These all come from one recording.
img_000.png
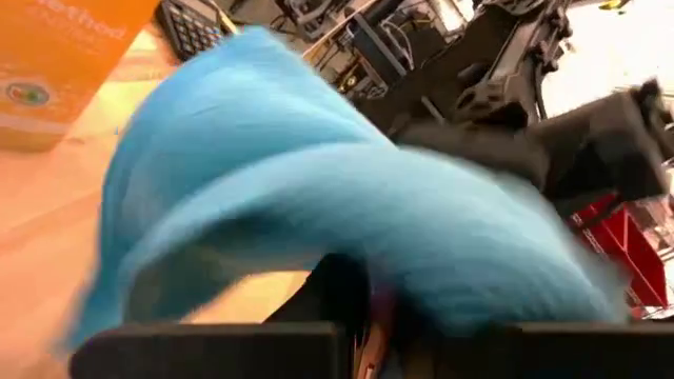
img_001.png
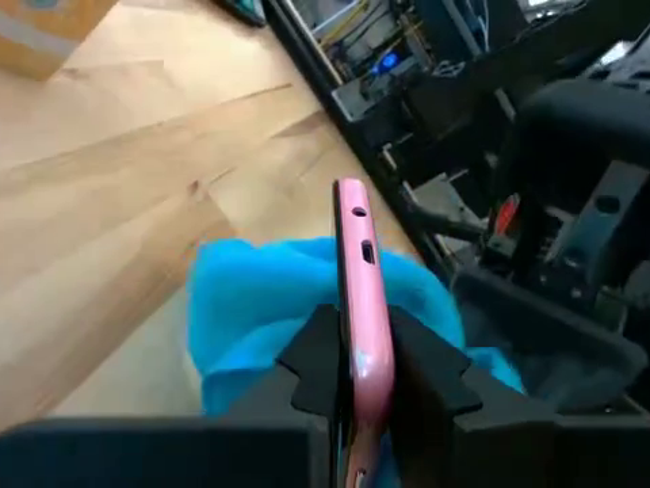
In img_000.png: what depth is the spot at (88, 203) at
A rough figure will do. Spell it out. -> twenty-six centimetres
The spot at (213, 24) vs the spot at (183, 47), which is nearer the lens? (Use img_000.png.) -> the spot at (183, 47)
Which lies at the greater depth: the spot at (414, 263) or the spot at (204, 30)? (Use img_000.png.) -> the spot at (204, 30)
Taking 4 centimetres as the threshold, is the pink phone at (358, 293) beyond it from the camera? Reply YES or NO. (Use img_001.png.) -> YES
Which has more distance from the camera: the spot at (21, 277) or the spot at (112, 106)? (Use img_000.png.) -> the spot at (112, 106)
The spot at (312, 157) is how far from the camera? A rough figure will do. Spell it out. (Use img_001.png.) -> fifty-eight centimetres
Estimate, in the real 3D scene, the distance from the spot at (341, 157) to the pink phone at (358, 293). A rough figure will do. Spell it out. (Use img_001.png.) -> sixty-one centimetres
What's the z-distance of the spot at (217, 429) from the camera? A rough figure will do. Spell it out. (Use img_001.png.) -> three centimetres
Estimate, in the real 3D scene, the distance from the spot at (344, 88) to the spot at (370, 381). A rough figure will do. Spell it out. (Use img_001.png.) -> sixty-six centimetres
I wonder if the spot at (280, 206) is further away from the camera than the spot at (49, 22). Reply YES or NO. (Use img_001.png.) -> YES
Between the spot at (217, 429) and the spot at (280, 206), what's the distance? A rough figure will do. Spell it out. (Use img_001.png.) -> forty-one centimetres
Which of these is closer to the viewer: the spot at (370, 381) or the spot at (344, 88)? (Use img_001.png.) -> the spot at (370, 381)
